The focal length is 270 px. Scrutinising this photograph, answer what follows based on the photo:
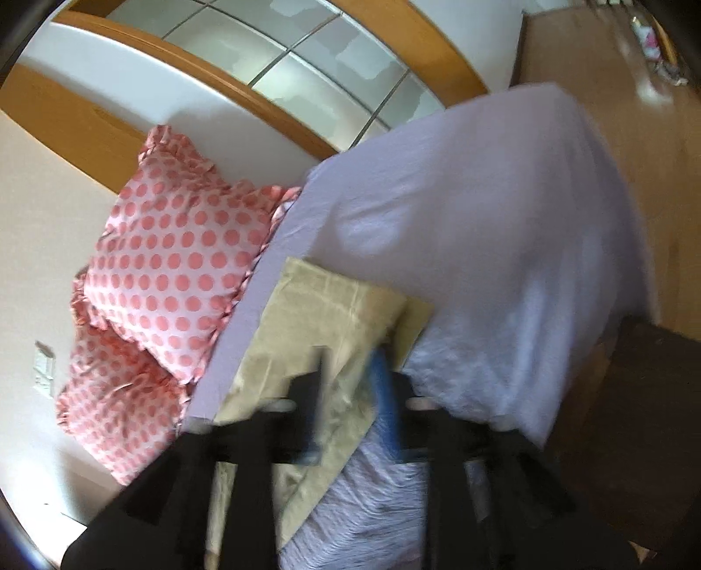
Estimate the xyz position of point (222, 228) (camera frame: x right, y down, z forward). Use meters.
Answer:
(-0.218, -0.099, 0.425)

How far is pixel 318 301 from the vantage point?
196mm

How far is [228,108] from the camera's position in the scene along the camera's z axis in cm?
54.6

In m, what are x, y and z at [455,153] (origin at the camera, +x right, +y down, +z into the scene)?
(0.076, -0.094, 0.165)

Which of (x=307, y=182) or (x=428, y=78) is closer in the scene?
(x=307, y=182)

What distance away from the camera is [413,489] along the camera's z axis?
83 millimetres

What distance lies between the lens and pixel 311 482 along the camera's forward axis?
0.380 ft

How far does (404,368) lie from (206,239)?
1.361 feet

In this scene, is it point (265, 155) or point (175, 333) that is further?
point (265, 155)

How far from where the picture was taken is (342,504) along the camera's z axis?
9.9cm

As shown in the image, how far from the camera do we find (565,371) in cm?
6.3

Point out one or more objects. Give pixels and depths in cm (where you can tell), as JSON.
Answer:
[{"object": "dark cabinet", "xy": [635, 395]}, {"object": "leg cuffs", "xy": [333, 316], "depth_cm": 17.5}, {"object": "sheet", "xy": [504, 228], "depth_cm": 10.9}]

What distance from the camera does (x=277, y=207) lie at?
0.488 meters

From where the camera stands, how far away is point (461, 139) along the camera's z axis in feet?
0.546

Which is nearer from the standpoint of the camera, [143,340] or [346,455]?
[346,455]

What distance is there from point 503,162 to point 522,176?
20 mm

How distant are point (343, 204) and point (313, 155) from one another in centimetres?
50.1

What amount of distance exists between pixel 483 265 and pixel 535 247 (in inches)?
1.03
